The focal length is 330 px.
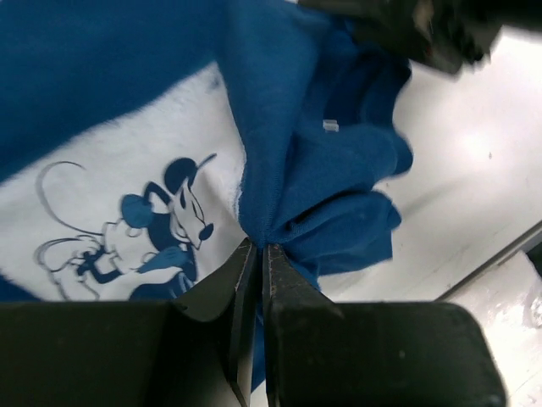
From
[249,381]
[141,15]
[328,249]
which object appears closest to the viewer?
[249,381]

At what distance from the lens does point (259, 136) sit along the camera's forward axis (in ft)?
0.579

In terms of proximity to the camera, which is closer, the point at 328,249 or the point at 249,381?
the point at 249,381

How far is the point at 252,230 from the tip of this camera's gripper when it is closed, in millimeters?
9

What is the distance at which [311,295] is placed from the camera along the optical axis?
0.274 ft

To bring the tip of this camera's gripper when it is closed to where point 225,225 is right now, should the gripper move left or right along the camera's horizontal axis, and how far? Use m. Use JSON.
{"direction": "left", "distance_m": 0.028}

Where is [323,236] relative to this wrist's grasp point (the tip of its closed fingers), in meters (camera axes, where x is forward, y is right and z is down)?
(0.010, 0.030, -0.002)

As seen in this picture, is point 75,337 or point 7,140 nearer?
point 75,337

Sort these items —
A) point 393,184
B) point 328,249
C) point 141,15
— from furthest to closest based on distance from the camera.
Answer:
point 393,184 > point 141,15 > point 328,249

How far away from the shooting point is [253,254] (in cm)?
12.1

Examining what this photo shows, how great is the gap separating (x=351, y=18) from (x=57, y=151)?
0.202 meters

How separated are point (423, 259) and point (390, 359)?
0.266 metres

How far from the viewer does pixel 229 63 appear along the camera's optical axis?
0.729 ft

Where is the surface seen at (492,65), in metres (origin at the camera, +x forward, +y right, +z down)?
(0.307, 0.205, -0.133)

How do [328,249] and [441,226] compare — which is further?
[441,226]

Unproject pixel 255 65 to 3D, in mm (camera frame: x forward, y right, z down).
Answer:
(202, -11, -87)

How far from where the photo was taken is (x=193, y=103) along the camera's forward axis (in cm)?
23.8

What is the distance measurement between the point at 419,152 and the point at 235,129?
0.517ft

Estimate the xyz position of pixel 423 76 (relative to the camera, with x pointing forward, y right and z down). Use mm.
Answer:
(289, 132, -116)

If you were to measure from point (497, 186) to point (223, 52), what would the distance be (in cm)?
25.9

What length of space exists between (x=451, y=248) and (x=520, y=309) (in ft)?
0.268

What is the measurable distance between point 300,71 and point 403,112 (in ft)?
0.406

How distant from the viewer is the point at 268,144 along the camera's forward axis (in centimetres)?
17.0

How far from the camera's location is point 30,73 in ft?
0.689

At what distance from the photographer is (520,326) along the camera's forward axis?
0.279 metres

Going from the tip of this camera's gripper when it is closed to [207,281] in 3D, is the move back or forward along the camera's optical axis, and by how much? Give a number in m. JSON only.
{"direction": "back", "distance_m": 0.054}

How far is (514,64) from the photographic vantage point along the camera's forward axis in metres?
0.313
